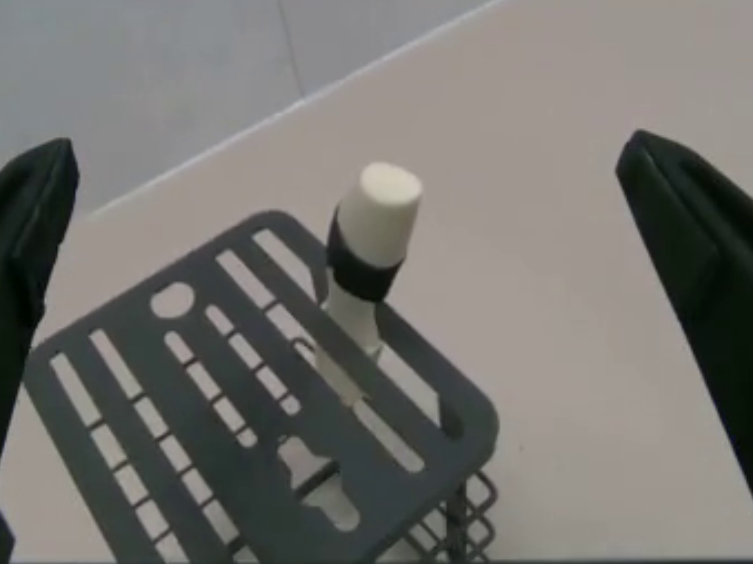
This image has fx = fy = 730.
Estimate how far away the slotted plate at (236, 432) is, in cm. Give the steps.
Real size: about 12.4 cm
Edge pixels: (96, 518), (411, 327)
Size in the image = sqrt((411 - 96)^2 + (518 - 327)^2) = 368 px
Depth = focal length * real size / size in the image = 730 * 12.4 / 368 = 24.6 cm
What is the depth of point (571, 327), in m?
0.523
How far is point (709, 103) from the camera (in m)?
0.711
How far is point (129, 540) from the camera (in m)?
0.218
